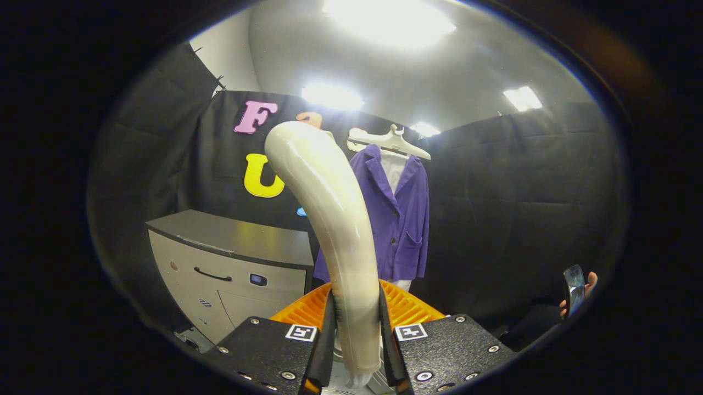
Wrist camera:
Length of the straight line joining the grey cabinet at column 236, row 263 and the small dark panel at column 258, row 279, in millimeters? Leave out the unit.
64

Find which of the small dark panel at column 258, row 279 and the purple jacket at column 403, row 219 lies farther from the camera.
purple jacket

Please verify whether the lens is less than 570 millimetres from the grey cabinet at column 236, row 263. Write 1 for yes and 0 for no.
1

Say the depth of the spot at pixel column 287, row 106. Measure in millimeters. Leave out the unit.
1029

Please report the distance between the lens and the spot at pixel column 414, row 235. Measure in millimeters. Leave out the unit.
658

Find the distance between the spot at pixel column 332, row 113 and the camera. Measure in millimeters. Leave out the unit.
1182

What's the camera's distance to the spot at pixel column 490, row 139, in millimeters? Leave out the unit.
776

